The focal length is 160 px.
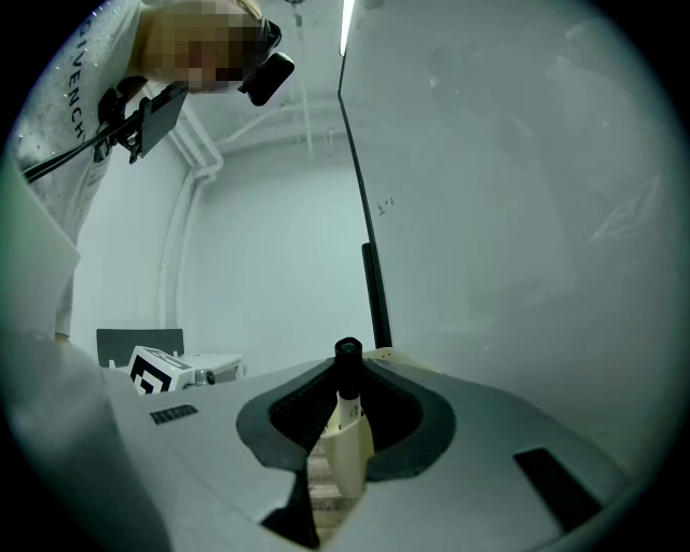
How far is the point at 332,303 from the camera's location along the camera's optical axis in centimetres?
145.1

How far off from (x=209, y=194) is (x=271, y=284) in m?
1.46

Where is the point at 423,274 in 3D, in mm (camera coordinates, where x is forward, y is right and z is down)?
(142, 71, 0)

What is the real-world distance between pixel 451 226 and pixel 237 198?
2124mm

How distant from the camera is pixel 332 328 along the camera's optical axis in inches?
55.77

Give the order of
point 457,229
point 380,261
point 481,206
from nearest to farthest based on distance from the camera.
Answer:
point 481,206 < point 457,229 < point 380,261

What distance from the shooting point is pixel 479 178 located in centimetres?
7.2

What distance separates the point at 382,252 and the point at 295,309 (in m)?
1.34

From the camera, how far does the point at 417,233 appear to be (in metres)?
0.14

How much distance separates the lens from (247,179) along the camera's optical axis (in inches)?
63.27

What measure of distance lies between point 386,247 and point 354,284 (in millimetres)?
1283

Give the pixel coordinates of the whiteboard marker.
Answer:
(350, 408)

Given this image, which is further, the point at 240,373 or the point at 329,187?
the point at 329,187

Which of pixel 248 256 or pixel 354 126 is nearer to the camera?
pixel 354 126

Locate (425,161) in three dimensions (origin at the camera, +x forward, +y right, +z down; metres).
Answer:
(0.114, 0.067, -0.096)

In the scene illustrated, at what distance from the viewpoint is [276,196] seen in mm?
1590

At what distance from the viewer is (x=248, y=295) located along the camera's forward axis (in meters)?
1.40

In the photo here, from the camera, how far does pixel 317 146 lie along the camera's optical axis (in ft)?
5.75
